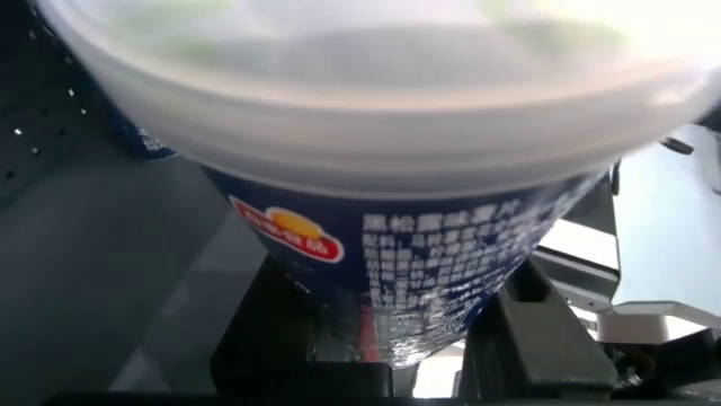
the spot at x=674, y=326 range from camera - 38.3 centimetres
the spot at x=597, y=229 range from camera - 46.6 centimetres
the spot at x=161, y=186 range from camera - 31.9 centimetres
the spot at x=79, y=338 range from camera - 25.2 centimetres
